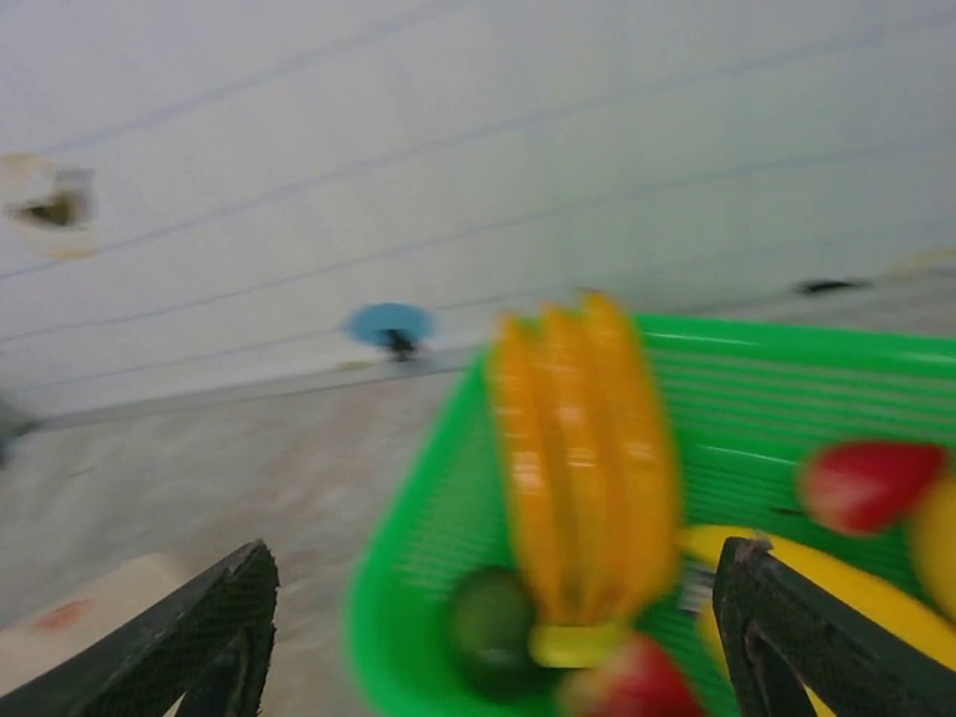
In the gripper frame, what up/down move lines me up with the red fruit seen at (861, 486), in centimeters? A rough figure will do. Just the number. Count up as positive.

-12

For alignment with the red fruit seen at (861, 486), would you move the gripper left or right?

right

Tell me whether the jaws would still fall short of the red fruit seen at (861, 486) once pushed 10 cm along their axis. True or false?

True

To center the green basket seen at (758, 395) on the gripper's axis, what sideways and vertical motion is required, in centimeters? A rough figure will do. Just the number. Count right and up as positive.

[17, -11]

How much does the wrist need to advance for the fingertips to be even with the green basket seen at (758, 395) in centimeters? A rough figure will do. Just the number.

25

